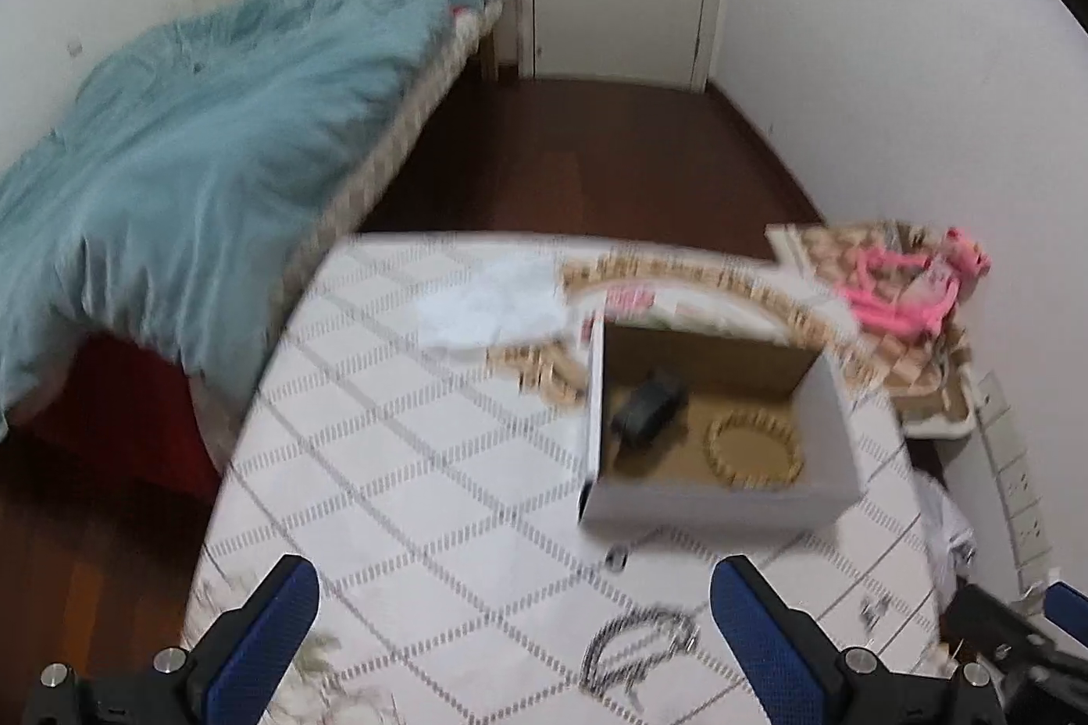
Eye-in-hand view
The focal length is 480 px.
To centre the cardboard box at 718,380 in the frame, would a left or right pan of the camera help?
right
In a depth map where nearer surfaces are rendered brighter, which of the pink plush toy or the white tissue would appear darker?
the pink plush toy
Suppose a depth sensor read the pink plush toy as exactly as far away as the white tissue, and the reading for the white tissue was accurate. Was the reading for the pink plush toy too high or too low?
too low
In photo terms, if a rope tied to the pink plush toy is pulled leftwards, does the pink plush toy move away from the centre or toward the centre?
toward the centre
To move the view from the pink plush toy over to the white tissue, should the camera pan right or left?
left
